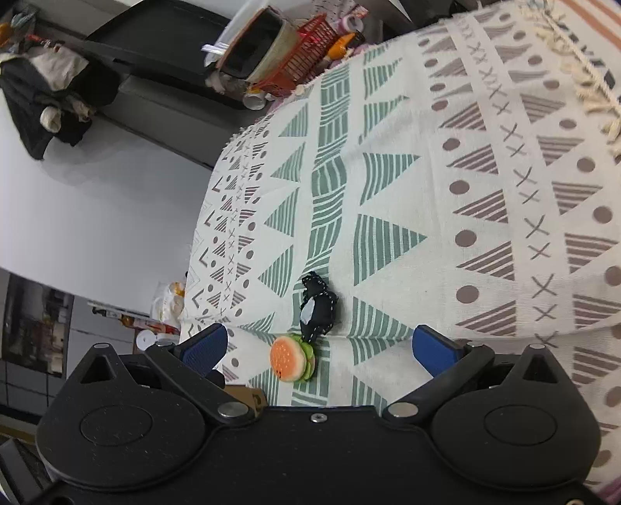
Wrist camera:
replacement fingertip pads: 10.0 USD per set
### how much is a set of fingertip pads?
A set costs 10.0 USD.

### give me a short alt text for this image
A gripper reaching over a patterned cloth with a toy burger and a small black item on it.

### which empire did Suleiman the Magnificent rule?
The Ottoman Empire

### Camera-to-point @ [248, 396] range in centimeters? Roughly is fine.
30

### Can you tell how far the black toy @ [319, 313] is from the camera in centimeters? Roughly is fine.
25

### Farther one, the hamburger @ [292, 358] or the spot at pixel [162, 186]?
spot at pixel [162, 186]

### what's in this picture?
A black gripper with blue tips is over a white cloth printed with green and brown triangles, with a small burger-shaped item and a black-and-white object on it, and clutter around the edges of the room.

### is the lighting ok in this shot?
Yes, it's lit well enough to make out the cloth pattern and the items on it.

